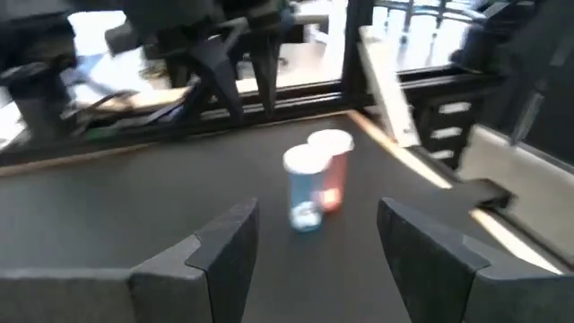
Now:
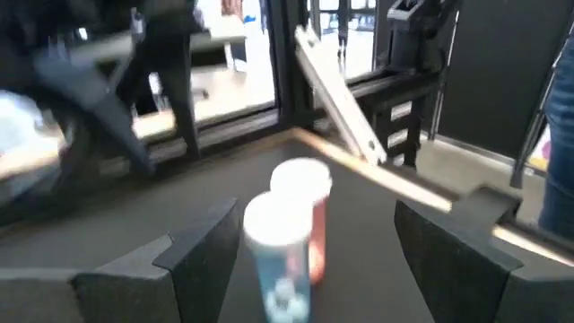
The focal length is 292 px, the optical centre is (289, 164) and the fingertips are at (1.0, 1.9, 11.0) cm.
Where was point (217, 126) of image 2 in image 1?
[291, 92]
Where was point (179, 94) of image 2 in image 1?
[264, 70]
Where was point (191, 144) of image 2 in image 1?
[267, 104]
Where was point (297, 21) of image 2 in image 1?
[364, 21]
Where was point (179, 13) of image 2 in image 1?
[271, 15]
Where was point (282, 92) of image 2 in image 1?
[343, 76]
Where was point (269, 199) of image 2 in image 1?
[305, 148]
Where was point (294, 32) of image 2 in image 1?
[358, 30]
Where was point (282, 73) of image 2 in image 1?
[346, 60]
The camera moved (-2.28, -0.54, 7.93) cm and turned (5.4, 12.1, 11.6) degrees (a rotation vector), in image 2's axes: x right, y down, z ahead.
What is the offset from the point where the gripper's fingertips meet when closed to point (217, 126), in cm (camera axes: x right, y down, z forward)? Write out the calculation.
Match in image 1: (291, 92)
Lens distortion: small
Corrected for the turn = (291, 92) rotated by (-5.4, -12.1, -11.6) degrees = (217, 126)
Parallax in x = 217 − 217 = 0 px, too small to triangulate
Estimated depth ≈ 33.6 cm
Right of the camera = (x − centre x) × depth ÷ focal length = (217 − 289) × 33.6 ÷ 292 = -8.3 cm
Down from the camera = (y − centre y) × depth ÷ focal length = (126 − 164) × 33.6 ÷ 292 = -4.4 cm
From the fingertips = (right, down, depth) − fingertips = (-8.3, -4.4, 33.6) − (1.0, 1.9, 11.0) = (-9.3, -6.3, 22.6) cm
Is that point where the fingertips would close? no
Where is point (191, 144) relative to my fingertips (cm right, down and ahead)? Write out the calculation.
Match in image 1: (267, 104)
Lens distortion: small
Corrected for the turn = (267, 104) rotated by (-5.4, -12.1, -11.6) degrees = (195, 142)
Parallax in x = 195 − 191 = 4 px, too small to triangulate
Estimated depth ≈ 16.7 cm
Right of the camera = (x − centre x) × depth ÷ focal length = (191 − 289) × 16.7 ÷ 292 = -5.6 cm
Down from the camera = (y − centre y) × depth ÷ focal length = (144 − 164) × 16.7 ÷ 292 = -1.1 cm
From the fingertips = (right, down, depth) − fingertips = (-5.6, -1.1, 16.7) − (1.0, 1.9, 11.0) = (-6.6, -3.0, 5.7) cm
Is that point where the fingertips would close? no
